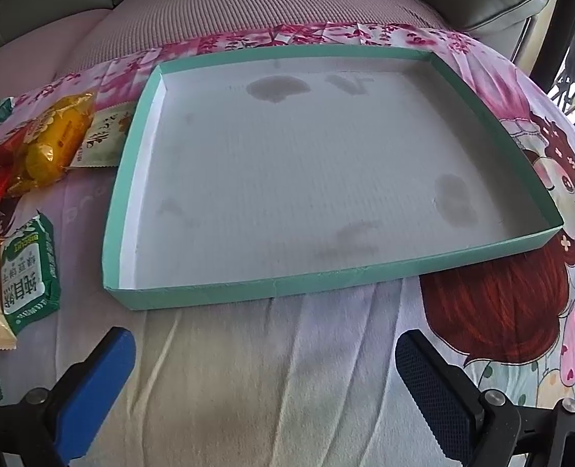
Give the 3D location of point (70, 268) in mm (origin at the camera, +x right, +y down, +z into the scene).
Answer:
(-144, 23, 173)

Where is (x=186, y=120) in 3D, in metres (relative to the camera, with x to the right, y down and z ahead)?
(-0.084, -0.096, 0.244)

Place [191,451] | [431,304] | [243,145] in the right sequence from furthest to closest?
[243,145]
[431,304]
[191,451]

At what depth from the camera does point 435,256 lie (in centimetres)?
14.6

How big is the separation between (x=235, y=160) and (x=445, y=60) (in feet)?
1.035

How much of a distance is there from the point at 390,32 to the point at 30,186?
46.6 cm

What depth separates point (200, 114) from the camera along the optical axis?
24.8 cm

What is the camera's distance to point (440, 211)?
19.5 cm

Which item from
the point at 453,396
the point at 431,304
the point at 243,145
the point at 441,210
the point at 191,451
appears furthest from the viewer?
the point at 243,145

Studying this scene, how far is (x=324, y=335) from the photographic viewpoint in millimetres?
155

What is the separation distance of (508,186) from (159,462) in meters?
0.296

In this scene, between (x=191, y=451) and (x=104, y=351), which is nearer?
(x=104, y=351)

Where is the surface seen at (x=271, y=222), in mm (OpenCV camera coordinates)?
(-10, -7, 189)

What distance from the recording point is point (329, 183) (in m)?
0.206

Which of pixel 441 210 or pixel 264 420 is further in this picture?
pixel 441 210

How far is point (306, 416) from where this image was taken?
0.132 metres

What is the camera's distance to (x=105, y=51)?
37.7 centimetres

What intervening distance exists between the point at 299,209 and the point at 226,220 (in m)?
0.046

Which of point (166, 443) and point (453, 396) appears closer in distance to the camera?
point (453, 396)

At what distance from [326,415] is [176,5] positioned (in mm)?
612

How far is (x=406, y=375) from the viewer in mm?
99

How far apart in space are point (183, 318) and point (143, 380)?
4.1 centimetres

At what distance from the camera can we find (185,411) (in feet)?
0.429
